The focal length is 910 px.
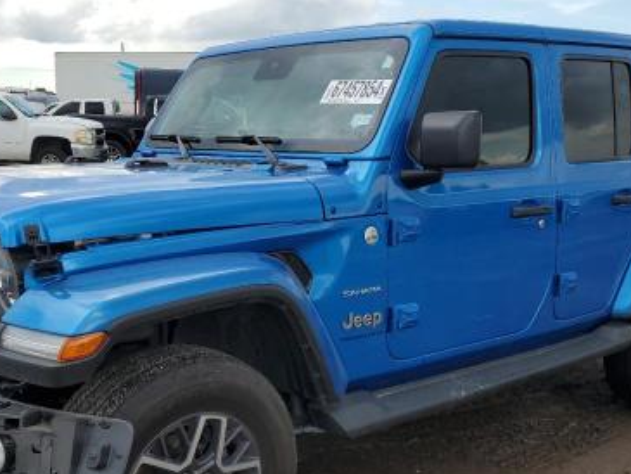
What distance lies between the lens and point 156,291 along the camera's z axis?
2764 millimetres

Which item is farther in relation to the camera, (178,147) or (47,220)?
(178,147)

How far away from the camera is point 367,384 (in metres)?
3.64

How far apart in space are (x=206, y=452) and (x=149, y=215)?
81 centimetres

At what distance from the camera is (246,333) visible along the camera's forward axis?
11.3 ft

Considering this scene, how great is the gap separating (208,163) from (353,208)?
828 millimetres

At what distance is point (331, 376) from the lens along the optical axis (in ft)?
11.0

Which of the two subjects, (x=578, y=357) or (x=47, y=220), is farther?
(x=578, y=357)

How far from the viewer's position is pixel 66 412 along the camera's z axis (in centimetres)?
264

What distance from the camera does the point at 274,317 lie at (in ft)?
10.8

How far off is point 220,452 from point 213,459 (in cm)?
3

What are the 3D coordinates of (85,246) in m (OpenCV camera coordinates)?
(-0.72, 0.03, 2.83)

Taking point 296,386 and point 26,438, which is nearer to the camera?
point 26,438

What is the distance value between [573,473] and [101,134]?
15015mm

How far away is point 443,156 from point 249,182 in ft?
2.44

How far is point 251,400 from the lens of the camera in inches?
119

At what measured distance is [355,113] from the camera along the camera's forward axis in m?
3.75

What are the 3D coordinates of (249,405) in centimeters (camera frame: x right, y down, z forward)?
(-22, 57, 301)

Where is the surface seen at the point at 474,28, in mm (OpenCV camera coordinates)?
(688, -901, 4047)

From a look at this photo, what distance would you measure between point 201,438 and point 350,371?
750 mm

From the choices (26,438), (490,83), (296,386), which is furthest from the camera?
(490,83)

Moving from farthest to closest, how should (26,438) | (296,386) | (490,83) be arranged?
(490,83)
(296,386)
(26,438)

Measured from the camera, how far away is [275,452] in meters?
3.10
